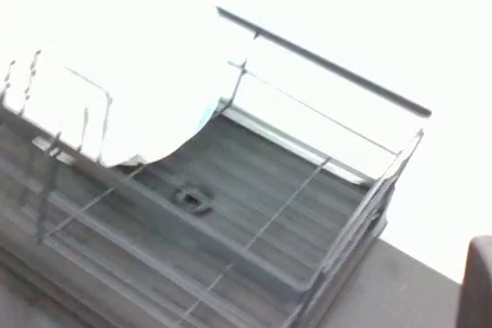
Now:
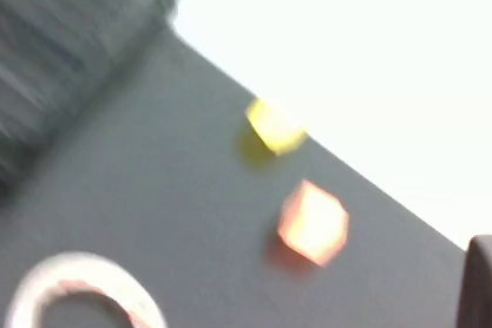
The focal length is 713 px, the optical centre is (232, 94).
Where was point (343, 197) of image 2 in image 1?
out of view
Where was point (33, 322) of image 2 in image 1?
out of view
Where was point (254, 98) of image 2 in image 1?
hidden
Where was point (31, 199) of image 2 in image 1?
out of view
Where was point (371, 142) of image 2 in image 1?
out of view
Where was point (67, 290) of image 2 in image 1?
out of view
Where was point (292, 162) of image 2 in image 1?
out of view
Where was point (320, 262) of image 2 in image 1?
out of view
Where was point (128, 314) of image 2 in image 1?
out of view
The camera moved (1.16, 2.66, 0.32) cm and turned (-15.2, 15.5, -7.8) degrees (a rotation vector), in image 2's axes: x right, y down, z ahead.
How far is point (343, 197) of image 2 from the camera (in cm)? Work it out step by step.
Same point in image 1: out of view, so can't triangulate
Estimated depth ~ 68.7 cm
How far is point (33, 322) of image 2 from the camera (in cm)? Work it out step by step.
Same point in image 1: out of view, so can't triangulate
Estimated depth ~ 42.5 cm
